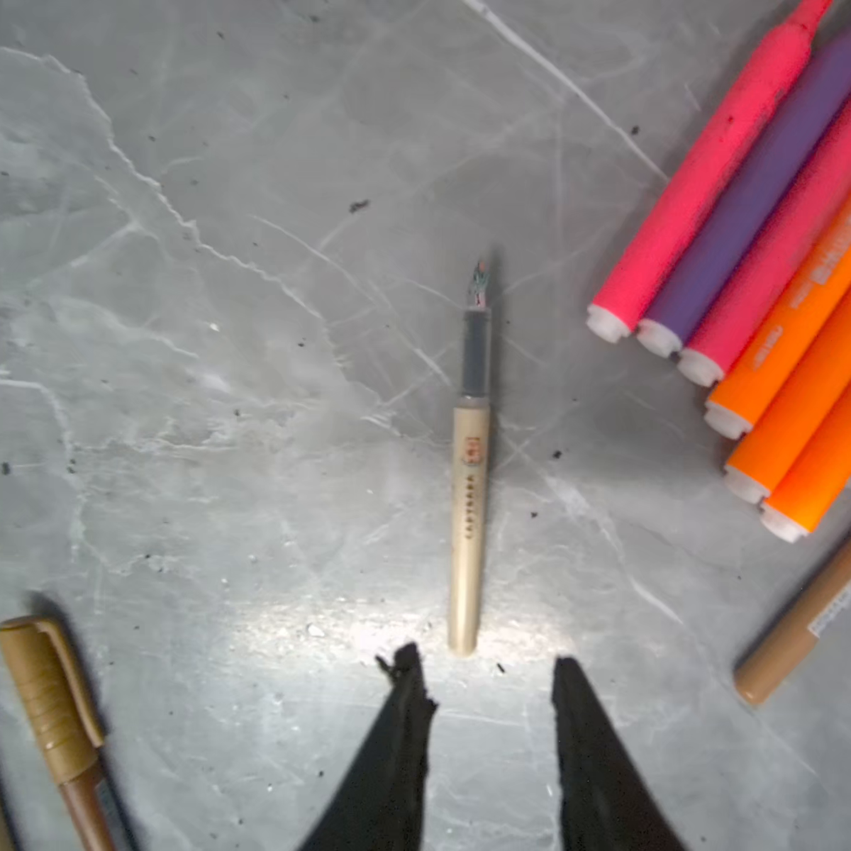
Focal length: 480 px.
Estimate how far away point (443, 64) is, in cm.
16.0
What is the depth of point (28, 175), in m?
0.171
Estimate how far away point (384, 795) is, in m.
0.065
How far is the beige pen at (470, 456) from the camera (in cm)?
15.9
